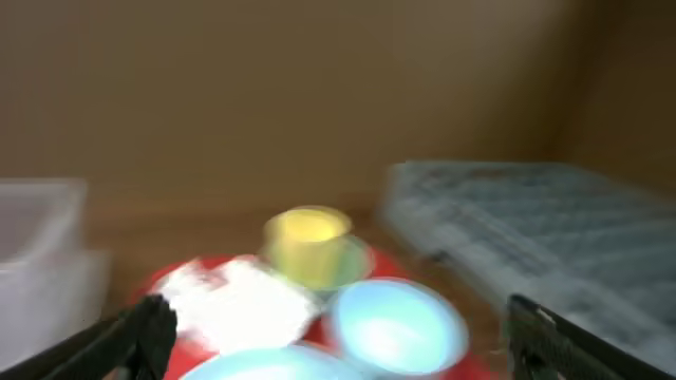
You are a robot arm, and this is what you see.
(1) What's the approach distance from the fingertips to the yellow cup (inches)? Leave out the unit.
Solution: 10.8
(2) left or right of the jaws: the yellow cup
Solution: left
